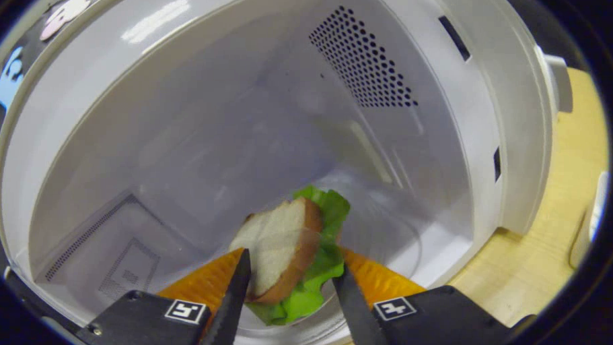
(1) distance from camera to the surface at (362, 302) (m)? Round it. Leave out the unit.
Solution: 0.07
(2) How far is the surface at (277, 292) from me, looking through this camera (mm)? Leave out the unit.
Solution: 103
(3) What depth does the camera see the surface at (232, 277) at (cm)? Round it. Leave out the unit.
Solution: 10
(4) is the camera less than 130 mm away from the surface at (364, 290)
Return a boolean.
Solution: True
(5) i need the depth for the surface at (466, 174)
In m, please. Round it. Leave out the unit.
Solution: 0.10
